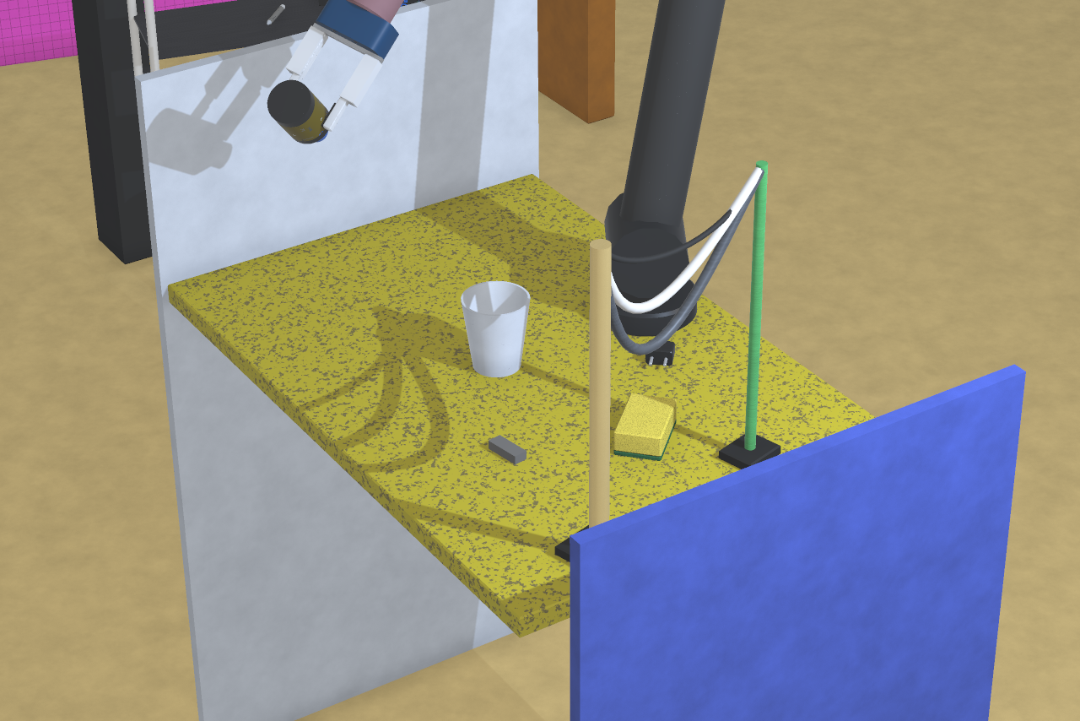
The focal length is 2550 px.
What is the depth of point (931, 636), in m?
3.14
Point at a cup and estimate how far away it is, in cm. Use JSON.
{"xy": [495, 326], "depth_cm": 331.4}
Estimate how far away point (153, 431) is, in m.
4.83
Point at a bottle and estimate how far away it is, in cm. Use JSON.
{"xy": [298, 111], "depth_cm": 328.4}
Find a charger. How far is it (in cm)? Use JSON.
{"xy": [661, 355], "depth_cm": 338.2}
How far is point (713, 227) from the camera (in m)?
2.95
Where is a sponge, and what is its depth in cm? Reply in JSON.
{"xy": [645, 427], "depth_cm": 319.8}
